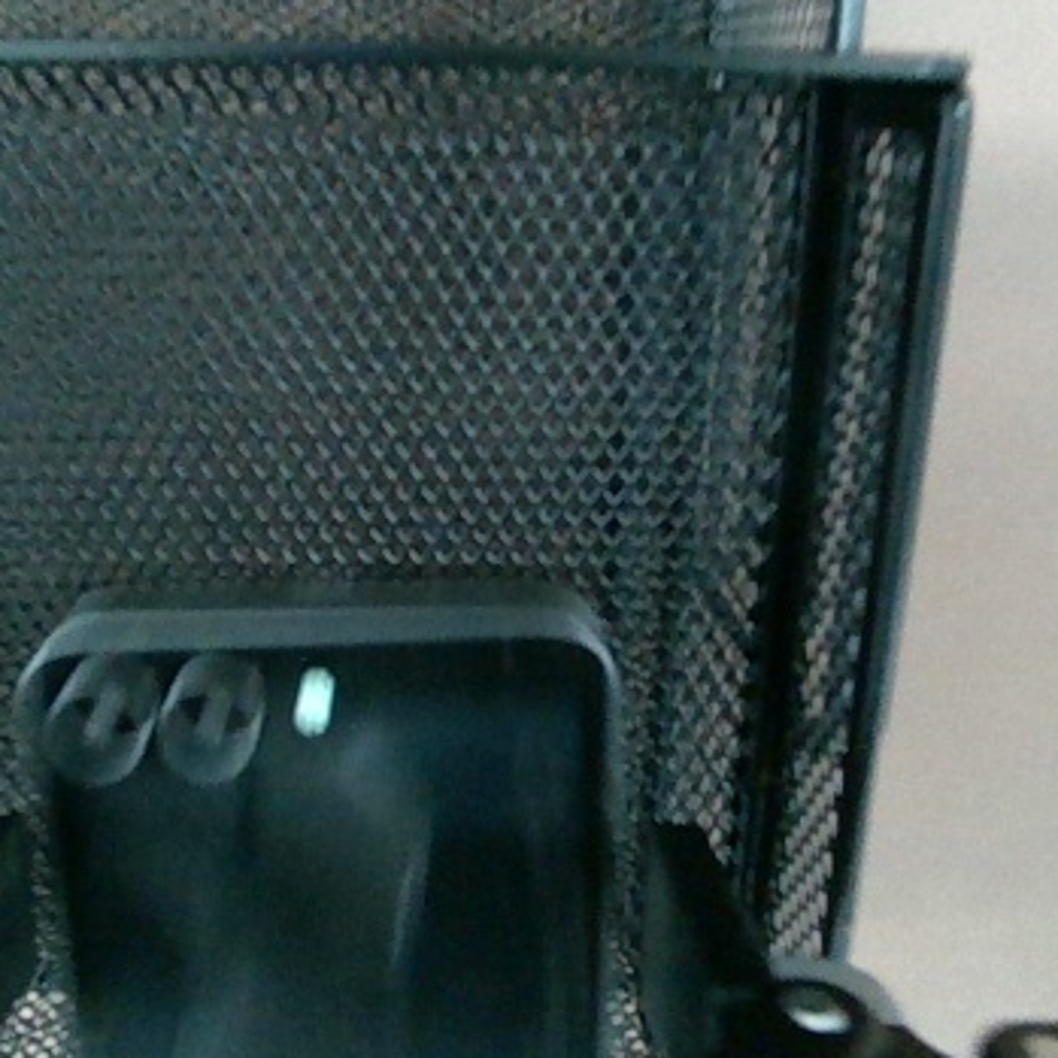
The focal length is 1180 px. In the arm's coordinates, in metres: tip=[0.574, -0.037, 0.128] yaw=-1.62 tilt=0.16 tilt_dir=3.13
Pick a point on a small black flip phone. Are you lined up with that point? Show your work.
Small black flip phone: at (331, 889)
Spot straight below the gripper: (349, 862)
Error right in the image ≈ -0.002 m
Error up in the image ≈ 0.011 m (measured in the arm's xy plane; from this camera angle, the point appears below the landing spot)
Image right, in the arm's axes = (cos(yaw), sin(yaw)) = (cos(-1.62), sin(-1.62)) = (-0.049, -0.999)
Image up, in the arm's axes = (-sin(yaw), cos(yaw)) = (0.999, -0.049)
Move = error right · image right + error up · image up = -0.002 · (-0.049, -0.999) + 0.011 · (0.999, -0.049) = (0.011, 0.001) m
Goal = tip + move = (0.574, -0.037) + (0.011, 0.001) = (0.585, -0.036) m
Distance to move = √(0.011² + 0.001²) = 0.011 m
Lined up (within 0.02 m)? 0.011 < 0.02, so yes
